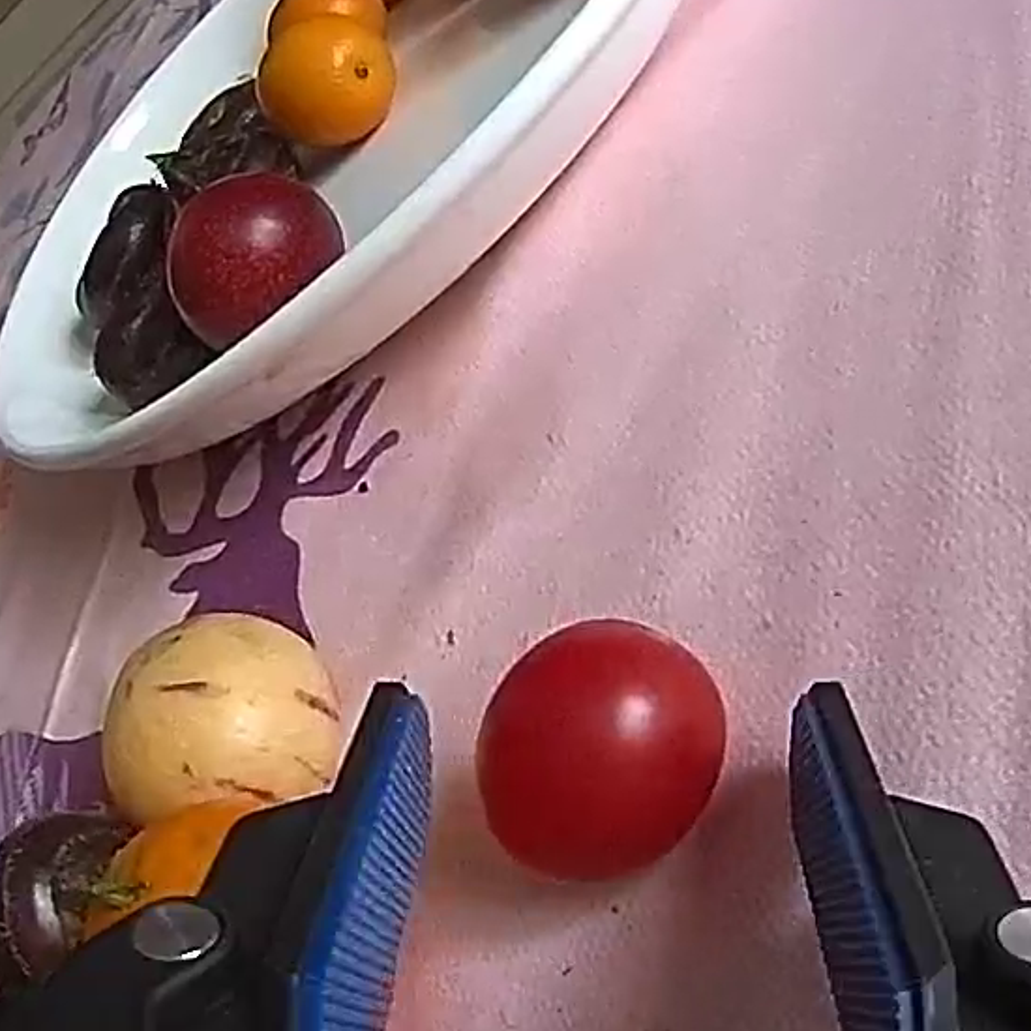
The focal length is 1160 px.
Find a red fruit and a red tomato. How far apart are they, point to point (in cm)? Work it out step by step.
Red fruit: pixel (255, 235), depth ≈ 22.4 cm
Red tomato: pixel (600, 733), depth ≈ 12.3 cm
Offset in the image plane ≈ 10.1 cm
Depth offset = 22.4 − 12.3 = 10.1 cm
Distance = √(offset in the image plane² + depth offset²) = √(10.1² + 10.1²) = 14.3 cm
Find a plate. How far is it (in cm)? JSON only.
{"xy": [454, 182], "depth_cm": 18.9}
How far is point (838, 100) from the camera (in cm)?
19.6
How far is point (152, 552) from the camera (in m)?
0.256
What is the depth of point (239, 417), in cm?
21.9
